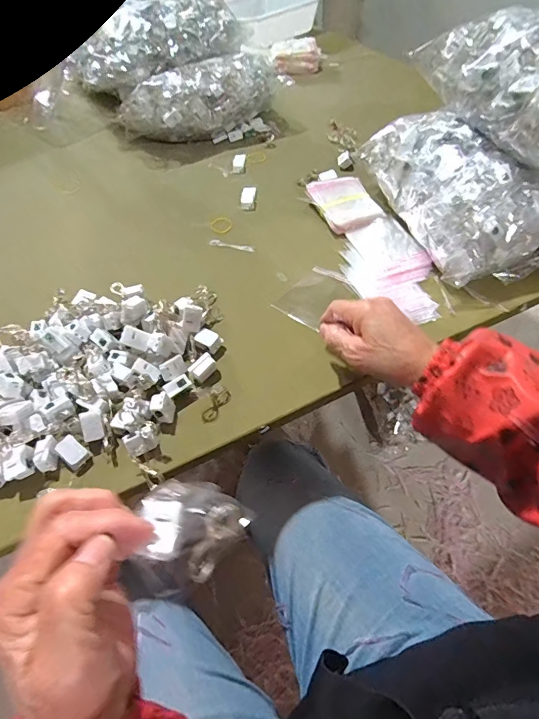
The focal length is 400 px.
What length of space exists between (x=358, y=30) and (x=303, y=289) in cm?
249.7

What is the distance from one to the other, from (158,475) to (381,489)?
66.1 centimetres

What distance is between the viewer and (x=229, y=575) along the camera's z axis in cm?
78.4

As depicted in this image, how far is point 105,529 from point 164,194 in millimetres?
561

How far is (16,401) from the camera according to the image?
37.9 cm

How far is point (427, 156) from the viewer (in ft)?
1.55

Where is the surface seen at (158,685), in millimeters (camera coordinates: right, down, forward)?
(-94, 275, 338)

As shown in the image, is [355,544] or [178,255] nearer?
[355,544]

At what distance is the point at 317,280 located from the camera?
487mm

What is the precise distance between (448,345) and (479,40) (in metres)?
0.38

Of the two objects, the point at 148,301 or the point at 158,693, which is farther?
the point at 148,301

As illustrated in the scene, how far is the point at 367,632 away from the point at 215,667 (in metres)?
0.14

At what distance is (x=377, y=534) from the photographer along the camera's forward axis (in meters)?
0.41

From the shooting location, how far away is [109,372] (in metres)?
0.41

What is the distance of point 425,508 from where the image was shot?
2.776 feet

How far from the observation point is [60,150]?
2.493ft

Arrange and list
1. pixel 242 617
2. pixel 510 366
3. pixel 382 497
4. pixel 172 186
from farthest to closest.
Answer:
pixel 382 497 → pixel 242 617 → pixel 172 186 → pixel 510 366

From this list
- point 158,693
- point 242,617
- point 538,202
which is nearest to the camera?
point 158,693

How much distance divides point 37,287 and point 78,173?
11.88 inches

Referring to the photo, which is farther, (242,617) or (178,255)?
(242,617)

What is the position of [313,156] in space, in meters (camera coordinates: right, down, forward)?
(0.076, -0.350, 0.692)

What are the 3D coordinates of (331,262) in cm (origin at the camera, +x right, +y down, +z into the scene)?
(7.9, -12.3, 50.7)

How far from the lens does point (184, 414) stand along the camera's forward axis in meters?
0.38
